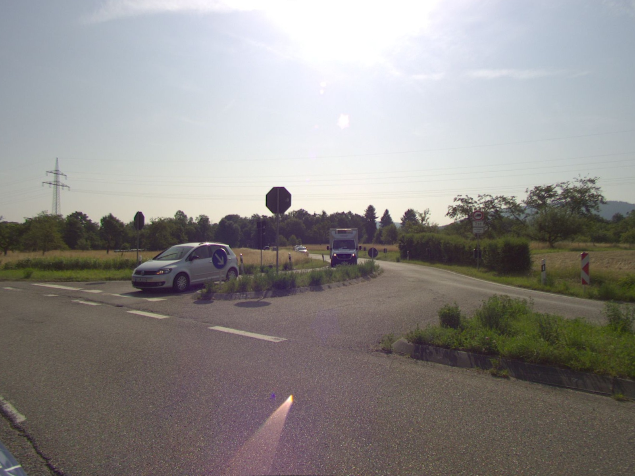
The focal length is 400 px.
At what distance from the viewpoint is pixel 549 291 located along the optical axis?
1458 cm

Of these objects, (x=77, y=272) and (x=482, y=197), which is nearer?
(x=77, y=272)

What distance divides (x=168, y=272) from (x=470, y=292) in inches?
382

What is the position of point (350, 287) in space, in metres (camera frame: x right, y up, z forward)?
(1.17, -1.74, 14.33)

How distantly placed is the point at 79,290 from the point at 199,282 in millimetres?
4304

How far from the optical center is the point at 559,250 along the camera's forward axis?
4202cm

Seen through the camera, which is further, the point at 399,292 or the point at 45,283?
the point at 45,283

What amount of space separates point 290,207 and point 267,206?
0.78m

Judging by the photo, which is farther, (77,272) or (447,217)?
(447,217)

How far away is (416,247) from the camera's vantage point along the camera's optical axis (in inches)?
1518

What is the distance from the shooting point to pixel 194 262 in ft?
42.2

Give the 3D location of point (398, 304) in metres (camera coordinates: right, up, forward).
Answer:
(1.96, -1.59, 9.80)

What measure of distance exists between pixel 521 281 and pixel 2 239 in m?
77.1

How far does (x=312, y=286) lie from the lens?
13.0 metres

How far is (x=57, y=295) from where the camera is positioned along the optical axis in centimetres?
1184

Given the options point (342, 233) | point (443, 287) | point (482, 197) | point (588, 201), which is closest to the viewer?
point (443, 287)

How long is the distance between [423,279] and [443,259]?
14625 mm

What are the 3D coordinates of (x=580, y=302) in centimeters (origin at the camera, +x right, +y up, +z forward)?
(706, -170, 1108)

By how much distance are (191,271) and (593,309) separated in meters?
11.0

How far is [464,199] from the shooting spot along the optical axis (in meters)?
57.1

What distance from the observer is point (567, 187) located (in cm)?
6713

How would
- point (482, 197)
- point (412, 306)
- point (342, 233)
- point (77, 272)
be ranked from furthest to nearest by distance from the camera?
point (482, 197)
point (342, 233)
point (77, 272)
point (412, 306)

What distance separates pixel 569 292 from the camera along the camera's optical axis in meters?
13.8
